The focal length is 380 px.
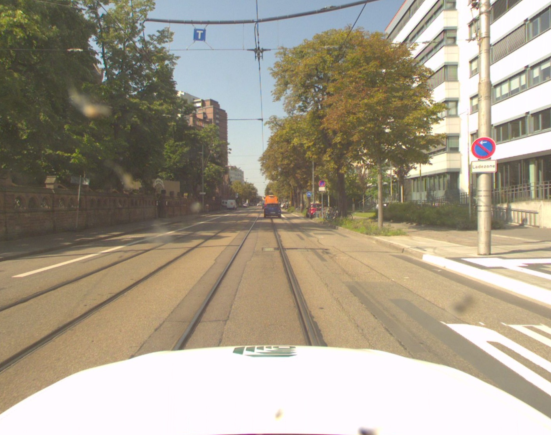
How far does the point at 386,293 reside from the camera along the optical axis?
6.70 meters

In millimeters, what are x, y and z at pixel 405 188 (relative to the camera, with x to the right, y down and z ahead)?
(14672, -3275, 44281)

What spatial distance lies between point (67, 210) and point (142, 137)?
1604cm

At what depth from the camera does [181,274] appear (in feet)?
27.5

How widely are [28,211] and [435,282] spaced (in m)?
16.7

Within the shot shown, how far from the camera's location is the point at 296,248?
12.9 metres

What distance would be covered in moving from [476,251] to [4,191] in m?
17.1

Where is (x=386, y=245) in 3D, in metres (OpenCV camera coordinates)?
(4.11, 1.01, 14.56)

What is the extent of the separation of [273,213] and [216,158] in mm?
37461

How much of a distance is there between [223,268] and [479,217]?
15.6 meters

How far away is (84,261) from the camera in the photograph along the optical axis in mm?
10572

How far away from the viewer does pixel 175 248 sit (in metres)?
13.4

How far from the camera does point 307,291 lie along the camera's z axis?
6793mm

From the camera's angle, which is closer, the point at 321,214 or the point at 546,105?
the point at 546,105

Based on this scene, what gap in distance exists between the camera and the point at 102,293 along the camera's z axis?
6727mm

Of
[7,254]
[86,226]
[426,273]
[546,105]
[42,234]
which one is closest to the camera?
[426,273]

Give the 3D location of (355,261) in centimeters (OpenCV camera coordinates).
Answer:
(216, 116, 1062)

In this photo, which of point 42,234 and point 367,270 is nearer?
point 367,270

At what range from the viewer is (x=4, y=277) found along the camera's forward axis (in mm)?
8258

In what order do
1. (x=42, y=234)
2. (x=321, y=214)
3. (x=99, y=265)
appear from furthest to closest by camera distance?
1. (x=321, y=214)
2. (x=42, y=234)
3. (x=99, y=265)

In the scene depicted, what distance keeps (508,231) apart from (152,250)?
15.3 m

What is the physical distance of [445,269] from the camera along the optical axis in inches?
377

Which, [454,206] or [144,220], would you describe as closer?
[454,206]
